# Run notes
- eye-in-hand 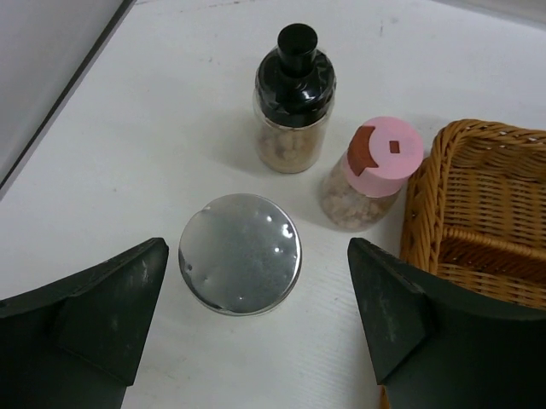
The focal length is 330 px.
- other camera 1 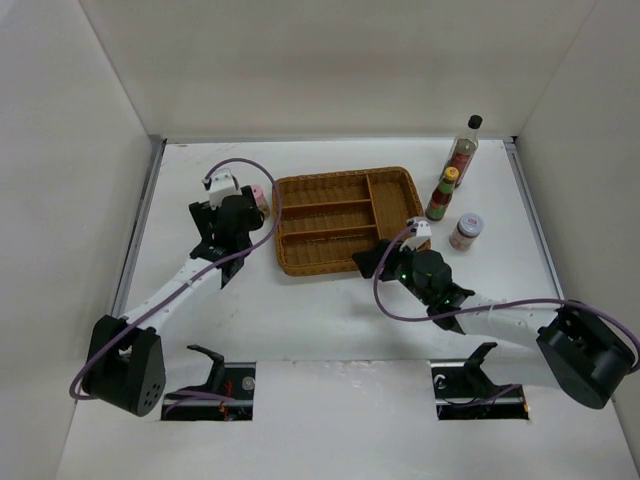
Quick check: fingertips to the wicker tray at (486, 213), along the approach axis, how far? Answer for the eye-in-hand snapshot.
10.8 cm

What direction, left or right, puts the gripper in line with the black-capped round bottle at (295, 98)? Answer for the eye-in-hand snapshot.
Right

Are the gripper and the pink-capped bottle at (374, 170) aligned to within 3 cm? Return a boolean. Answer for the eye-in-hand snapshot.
False

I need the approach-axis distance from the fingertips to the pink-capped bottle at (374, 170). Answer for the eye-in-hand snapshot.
7.1 cm

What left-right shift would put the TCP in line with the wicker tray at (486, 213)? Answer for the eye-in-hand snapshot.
20.7 cm right

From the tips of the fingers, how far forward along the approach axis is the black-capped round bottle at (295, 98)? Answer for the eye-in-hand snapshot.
11.9 cm

